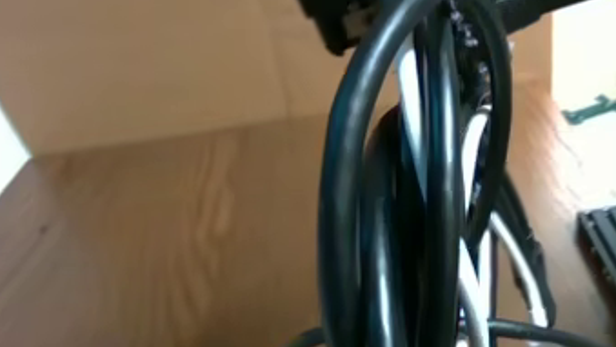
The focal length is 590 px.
(1) Is the camera closer to the spot at pixel 593,40 than to the spot at pixel 135,24?
Solution: no
(2) Camera-to-spot at pixel 229,275 range, in metres?
Solution: 0.652
(3) Estimate the distance between the camera and the spot at pixel 611,329. Answer in metres.
Solution: 0.472
(4) For the spot at pixel 380,42 and the spot at pixel 97,164, which is farther from the camera?
Solution: spot at pixel 97,164
(5) Give the depth of the spot at pixel 451,315 relative to the camera. Answer in metres.
Solution: 0.078
(6) Estimate the true distance between the spot at pixel 135,24 and the spot at pixel 611,329. Answer in metres.
Solution: 0.713
(7) Between the spot at pixel 229,275 and the spot at pixel 380,42, how far is it, in metres?
Solution: 0.601
